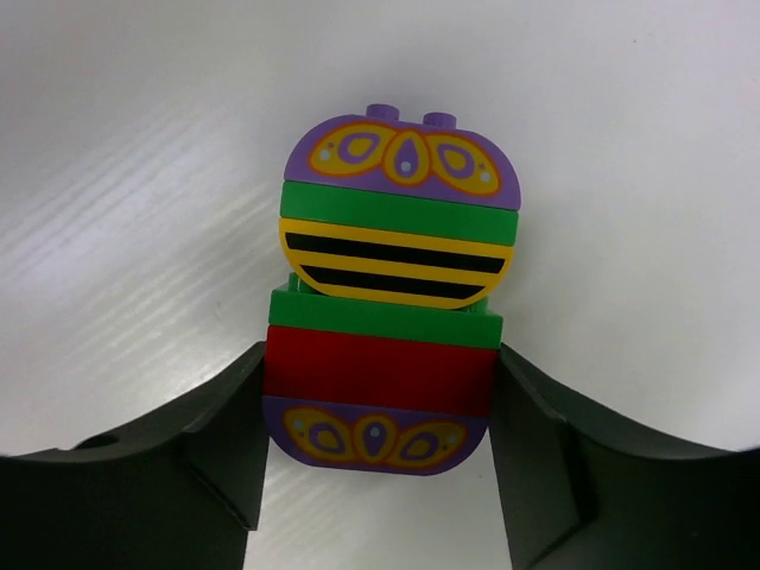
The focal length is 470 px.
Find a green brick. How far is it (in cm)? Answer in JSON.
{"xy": [315, 202], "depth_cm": 11.6}
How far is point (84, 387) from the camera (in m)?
0.151
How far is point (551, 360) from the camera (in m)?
0.162
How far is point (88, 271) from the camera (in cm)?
14.8
